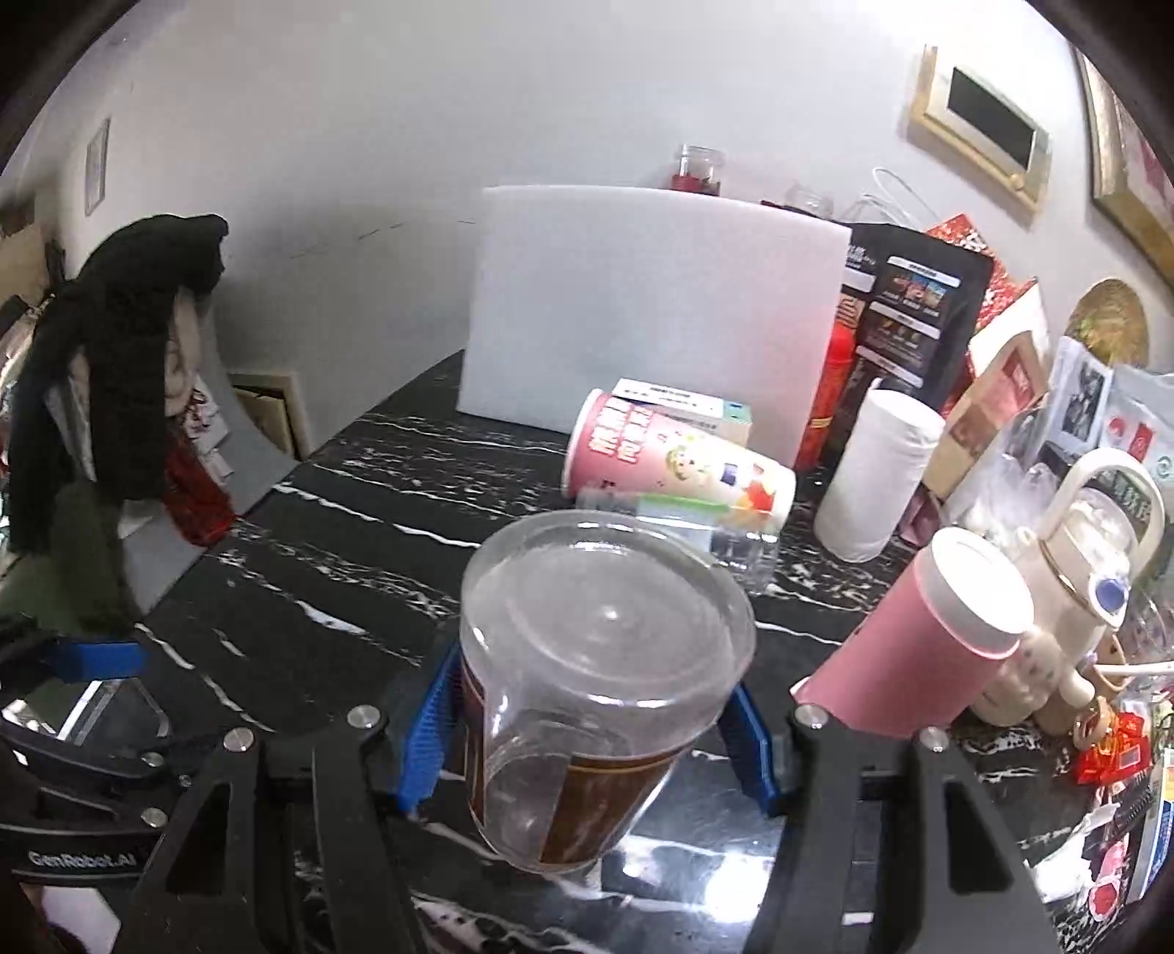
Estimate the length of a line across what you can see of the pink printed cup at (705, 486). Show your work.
Real size ≈ 16.5 cm
Opposite edges: (570, 438), (787, 515)
Size in the image = √((787 − 570)² + (515 − 438)²) = 230 px
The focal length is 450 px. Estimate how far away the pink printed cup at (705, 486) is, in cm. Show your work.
Distance = focal length × real size ÷ size in the image = 450 × 16.5 ÷ 230 = 32.3 cm
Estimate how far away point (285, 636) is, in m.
0.236
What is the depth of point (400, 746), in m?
0.070
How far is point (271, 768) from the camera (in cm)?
6.0
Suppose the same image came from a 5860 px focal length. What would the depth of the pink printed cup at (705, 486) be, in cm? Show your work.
Distance = focal length × real size ÷ size in the image = 5860 × 16.5 ÷ 230 = 420.4 cm
